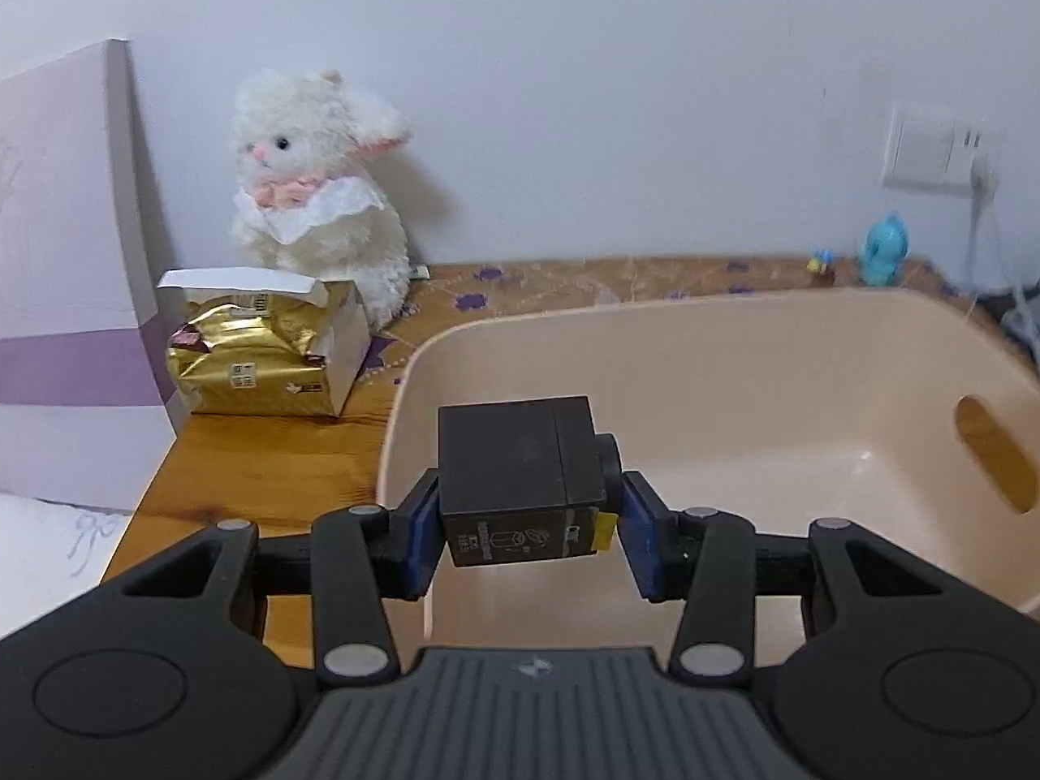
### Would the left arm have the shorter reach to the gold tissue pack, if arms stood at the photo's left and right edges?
yes

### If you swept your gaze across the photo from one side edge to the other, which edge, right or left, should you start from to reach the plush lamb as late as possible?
right

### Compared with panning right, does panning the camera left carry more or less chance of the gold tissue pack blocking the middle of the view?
more

